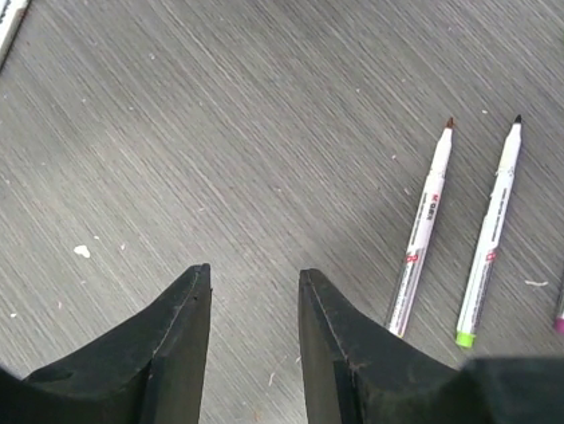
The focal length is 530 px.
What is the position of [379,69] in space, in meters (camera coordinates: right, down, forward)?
(0.058, -0.085, 0.318)

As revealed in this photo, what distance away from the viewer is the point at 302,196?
12.53 inches

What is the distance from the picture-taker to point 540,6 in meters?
0.311

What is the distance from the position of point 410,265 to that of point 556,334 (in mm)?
90

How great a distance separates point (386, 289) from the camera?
0.310 m

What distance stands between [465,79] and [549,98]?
4.8 cm

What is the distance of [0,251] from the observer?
0.336 metres

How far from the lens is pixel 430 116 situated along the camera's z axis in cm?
31.3

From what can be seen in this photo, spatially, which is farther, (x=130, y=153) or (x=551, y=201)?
(x=130, y=153)

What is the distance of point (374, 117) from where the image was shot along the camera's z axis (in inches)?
12.46

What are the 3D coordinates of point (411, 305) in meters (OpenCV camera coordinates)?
(0.075, 0.054, 0.308)

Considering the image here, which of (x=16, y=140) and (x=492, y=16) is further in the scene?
(x=16, y=140)

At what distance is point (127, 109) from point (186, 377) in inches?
10.46

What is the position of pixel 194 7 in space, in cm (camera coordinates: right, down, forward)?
(-5.5, -13.0, 33.2)

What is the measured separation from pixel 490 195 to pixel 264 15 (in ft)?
0.570

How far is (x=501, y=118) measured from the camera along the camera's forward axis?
1.014 ft

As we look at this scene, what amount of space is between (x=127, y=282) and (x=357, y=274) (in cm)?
14.2

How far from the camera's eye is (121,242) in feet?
1.076

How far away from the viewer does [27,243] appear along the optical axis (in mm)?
335

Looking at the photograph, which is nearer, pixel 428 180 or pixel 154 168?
pixel 428 180

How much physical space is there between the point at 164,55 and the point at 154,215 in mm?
102
